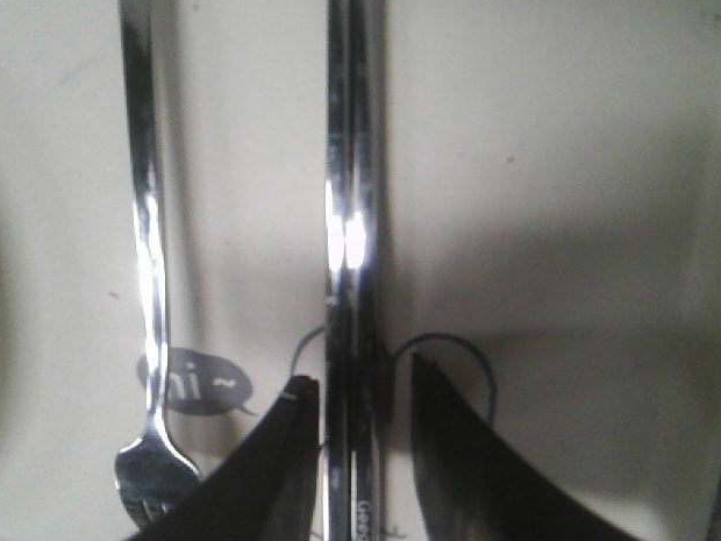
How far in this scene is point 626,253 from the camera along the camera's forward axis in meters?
0.108

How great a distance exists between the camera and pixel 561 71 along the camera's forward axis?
4.05 inches

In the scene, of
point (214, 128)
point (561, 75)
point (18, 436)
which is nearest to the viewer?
point (561, 75)

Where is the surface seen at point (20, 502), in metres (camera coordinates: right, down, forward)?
(-0.102, 0.069, 0.173)

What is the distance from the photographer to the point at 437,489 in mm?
94

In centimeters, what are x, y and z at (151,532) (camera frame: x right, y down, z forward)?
(-2.3, 2.9, 6.5)

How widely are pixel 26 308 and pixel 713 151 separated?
0.160m

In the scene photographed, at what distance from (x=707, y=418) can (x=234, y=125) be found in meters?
0.112

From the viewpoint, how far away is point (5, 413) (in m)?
0.164

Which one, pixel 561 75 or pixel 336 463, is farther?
pixel 336 463

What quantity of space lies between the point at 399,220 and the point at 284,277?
0.098ft

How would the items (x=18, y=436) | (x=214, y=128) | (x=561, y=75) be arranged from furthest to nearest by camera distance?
(x=18, y=436)
(x=214, y=128)
(x=561, y=75)

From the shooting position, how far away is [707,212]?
0.336ft

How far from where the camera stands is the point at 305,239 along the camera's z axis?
4.93 inches

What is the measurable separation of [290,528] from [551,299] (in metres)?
0.065

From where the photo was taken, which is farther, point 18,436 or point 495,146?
point 18,436

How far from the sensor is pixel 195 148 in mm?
126

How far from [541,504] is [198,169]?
96 mm

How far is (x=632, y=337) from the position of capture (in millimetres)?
112

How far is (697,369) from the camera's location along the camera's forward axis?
0.362 feet

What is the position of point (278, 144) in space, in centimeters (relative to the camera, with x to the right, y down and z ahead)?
(-1.7, -2.7, 12.1)

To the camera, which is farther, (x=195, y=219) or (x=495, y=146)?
(x=195, y=219)

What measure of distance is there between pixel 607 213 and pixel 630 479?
5.5 cm
